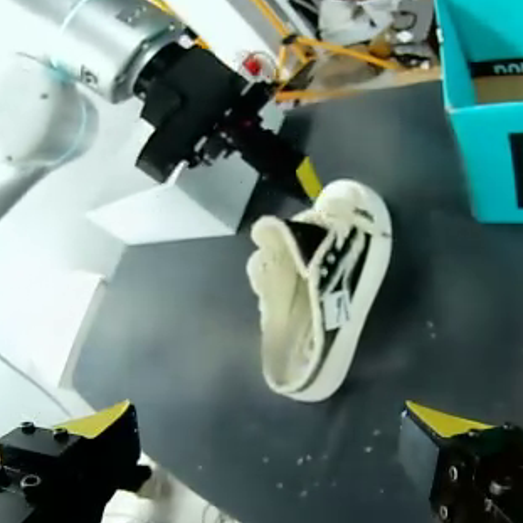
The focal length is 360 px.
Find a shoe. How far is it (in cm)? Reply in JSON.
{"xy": [315, 266], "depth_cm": 32.3}
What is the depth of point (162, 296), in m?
0.628
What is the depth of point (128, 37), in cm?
21.1
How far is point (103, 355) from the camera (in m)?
0.682
